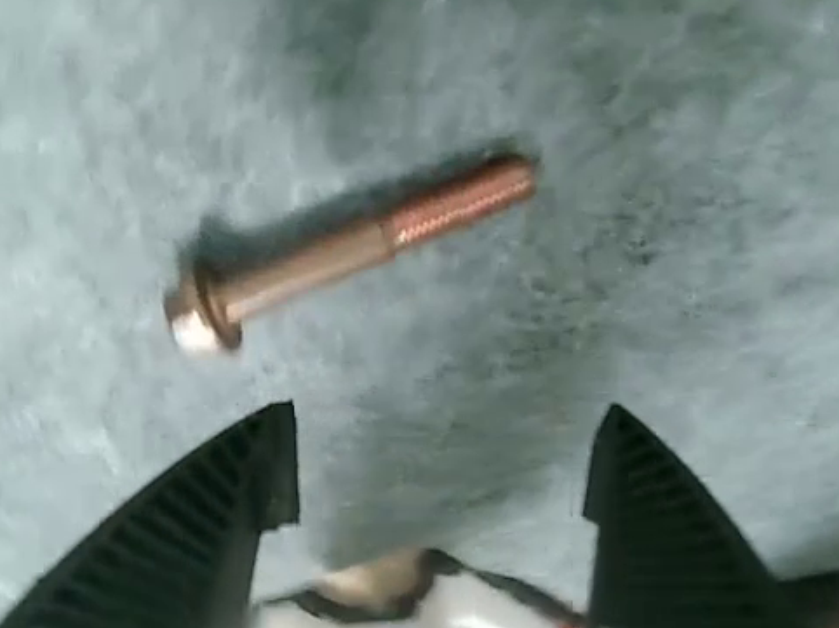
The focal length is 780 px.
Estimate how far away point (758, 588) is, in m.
0.084
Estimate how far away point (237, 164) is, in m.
0.151
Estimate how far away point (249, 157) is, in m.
0.150
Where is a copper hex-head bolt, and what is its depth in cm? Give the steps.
Location: (208, 307)
Endpoints: (168, 324), (533, 191)
Size in pixels = sqrt((533 - 168)**2 + (324 - 191)**2) = 388 px
True size ~ 7.9 cm
Distance = focal length * true size / size in pixels = 780 * 7.9 / 388 = 15.9 cm
